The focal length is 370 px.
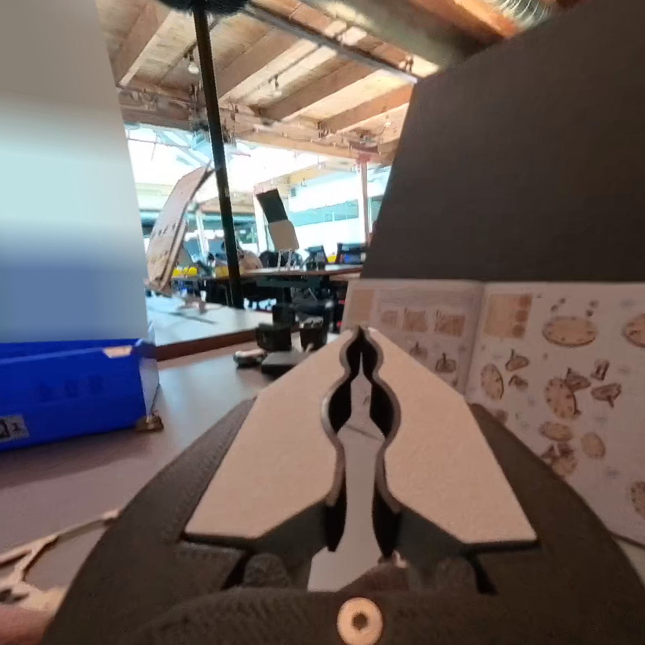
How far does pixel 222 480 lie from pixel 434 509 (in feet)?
0.136

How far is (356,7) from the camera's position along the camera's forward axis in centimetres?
297.3

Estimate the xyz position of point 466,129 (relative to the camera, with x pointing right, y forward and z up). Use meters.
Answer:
(0.158, 0.416, 0.201)

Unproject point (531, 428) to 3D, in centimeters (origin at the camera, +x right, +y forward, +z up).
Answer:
(16.1, 26.3, -8.4)

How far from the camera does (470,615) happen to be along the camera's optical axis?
0.044 m

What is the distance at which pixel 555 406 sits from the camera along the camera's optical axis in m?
0.254

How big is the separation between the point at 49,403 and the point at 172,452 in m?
0.150

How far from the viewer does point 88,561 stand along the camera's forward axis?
0.061 metres

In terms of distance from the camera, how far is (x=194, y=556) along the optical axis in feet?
0.196

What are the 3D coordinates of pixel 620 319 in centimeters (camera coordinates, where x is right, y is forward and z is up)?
(20.5, 23.7, 0.0)

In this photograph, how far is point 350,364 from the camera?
0.384 feet

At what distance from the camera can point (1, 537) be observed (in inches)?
11.36

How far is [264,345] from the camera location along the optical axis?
0.798 m

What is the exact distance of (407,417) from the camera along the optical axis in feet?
0.283
